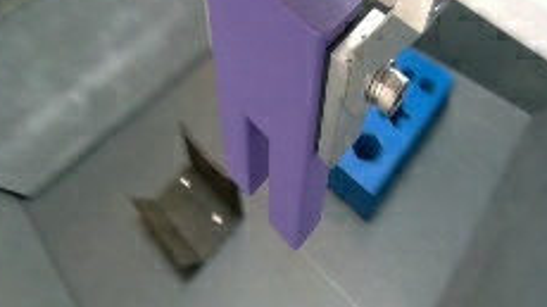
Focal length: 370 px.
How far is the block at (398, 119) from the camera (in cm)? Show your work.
True span ~ 23.3 cm
Endpoints: (350, 205), (432, 62)
Apparent span = sqrt((432 - 350)**2 + (205 - 62)**2) = 165 px
Distance = focal length * true span / apparent span = 370 * 23.3 / 165 = 52.2 cm
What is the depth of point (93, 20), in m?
0.650
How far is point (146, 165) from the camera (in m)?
0.608
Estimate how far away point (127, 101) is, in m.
0.664
